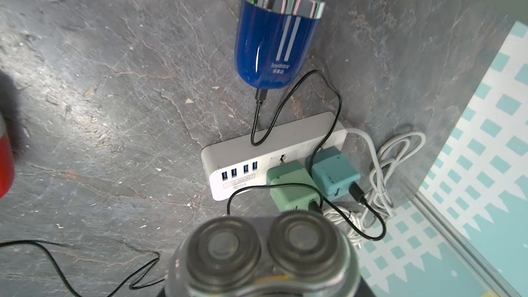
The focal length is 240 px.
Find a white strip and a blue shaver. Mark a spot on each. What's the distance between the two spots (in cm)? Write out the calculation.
White strip: pixel (296, 25), depth ≈ 15.2 cm
Blue shaver: pixel (282, 3), depth ≈ 14.0 cm
Offset in the image plane ≈ 1.2 cm
Depth offset = 15.2 − 14.0 = 1.2 cm
Straight-line distance = √(offset in the image plane² + depth offset²) = √(1.2² + 1.2²) = 1.7 cm
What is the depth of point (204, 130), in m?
0.218
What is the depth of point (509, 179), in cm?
48.2
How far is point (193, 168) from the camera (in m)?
0.245
